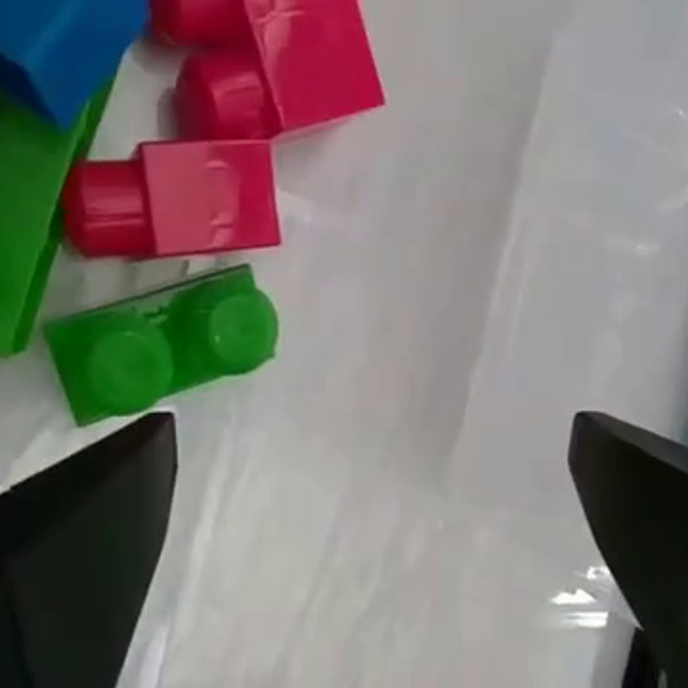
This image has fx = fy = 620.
Measuring in pixels up from the bottom edge of the photo, is the green block located at (148, 346) at a greater height than the blue block located at (44, 46)? no
Which vertical rule-of-thirds line is the red two-stud block located at (182, 201) farther from: right or left? right
Counting items across the picture from one side, which side, left or right, should you count from for the red two-stud block located at (182, 201) to be counted after the blue block located at (44, 46)? left
To move the green block located at (148, 346) farther from the middle of the picture, which way would it have to go, right or left? left
